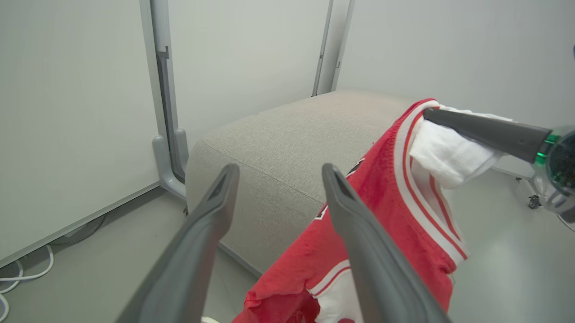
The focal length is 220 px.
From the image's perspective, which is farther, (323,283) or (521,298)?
(521,298)

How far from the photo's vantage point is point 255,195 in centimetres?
40.2

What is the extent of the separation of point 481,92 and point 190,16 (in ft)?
4.364

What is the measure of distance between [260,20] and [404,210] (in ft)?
3.063

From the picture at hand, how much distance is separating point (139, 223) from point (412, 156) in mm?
792

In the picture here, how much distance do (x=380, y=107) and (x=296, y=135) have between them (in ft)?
1.388

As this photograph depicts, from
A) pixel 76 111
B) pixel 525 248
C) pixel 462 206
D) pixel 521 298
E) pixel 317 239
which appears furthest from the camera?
pixel 462 206

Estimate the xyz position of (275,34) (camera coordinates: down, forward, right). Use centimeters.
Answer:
(-54.8, 97.8, -5.5)

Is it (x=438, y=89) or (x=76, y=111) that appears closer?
(x=76, y=111)

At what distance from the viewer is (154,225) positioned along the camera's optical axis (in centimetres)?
67.8

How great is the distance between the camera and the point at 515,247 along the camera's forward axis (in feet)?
2.451

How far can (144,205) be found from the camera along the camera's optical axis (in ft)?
2.441

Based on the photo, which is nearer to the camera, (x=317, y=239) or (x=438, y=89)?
(x=317, y=239)

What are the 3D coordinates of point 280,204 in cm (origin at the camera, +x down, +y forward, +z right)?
(8.6, 37.6, -1.2)

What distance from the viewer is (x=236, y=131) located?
0.513 meters

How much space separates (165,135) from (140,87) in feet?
0.562

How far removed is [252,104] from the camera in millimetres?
1029

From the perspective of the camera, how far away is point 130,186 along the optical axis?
0.663m

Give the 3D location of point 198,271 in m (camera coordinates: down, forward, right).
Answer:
(0.033, 0.060, -0.025)

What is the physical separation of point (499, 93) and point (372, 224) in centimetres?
142.3

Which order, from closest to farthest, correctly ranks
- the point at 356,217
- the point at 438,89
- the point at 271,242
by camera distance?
the point at 356,217 < the point at 271,242 < the point at 438,89

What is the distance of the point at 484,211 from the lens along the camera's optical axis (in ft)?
2.999

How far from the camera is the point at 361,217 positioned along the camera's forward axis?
6.7 cm
